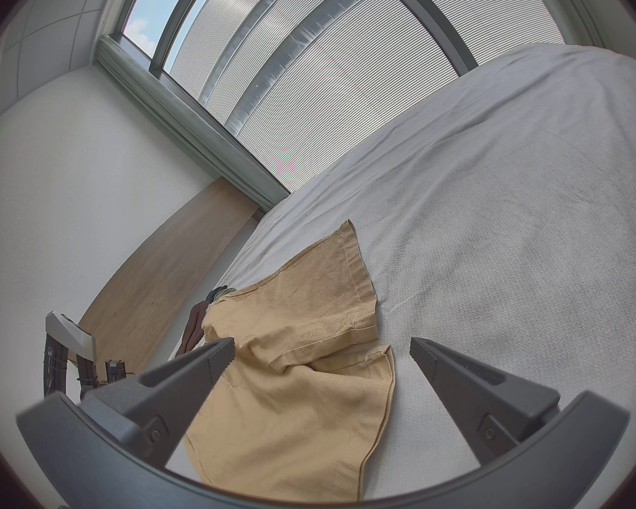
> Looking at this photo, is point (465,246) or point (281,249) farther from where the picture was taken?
point (281,249)
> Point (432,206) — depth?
0.217 m
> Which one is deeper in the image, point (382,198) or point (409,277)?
point (382,198)
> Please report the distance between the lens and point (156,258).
0.863 m
